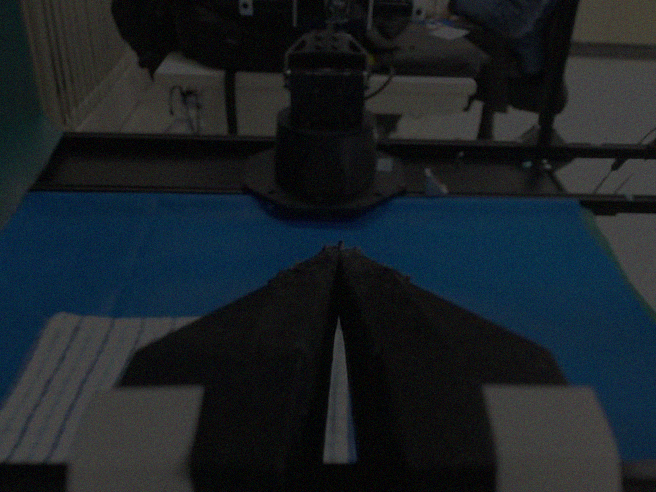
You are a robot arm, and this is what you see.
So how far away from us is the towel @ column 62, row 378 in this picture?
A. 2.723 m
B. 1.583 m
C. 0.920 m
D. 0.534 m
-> D
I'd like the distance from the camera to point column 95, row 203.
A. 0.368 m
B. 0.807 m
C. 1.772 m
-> B
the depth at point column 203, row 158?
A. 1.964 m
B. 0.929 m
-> B
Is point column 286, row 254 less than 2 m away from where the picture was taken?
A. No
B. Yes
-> B
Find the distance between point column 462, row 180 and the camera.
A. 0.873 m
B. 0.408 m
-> A
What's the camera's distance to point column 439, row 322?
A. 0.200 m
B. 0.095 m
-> B
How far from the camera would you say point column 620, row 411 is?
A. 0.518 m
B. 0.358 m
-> A
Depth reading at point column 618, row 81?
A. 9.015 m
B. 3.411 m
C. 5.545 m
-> B
